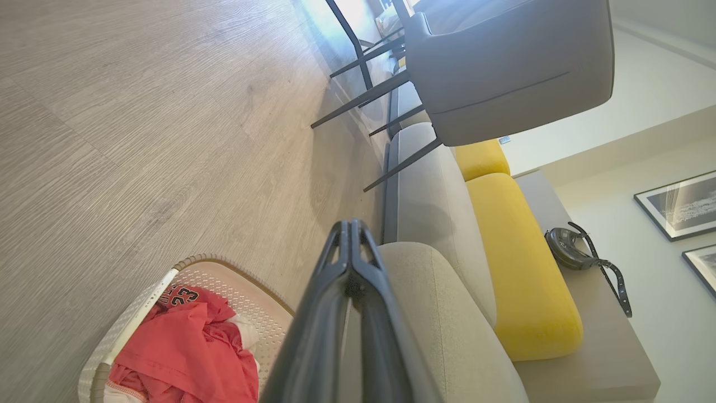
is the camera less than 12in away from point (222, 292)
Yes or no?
No
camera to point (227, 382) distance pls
I'd say 41.6cm.
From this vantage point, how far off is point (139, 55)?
Close to 56.7cm.
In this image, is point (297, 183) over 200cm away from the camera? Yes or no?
No
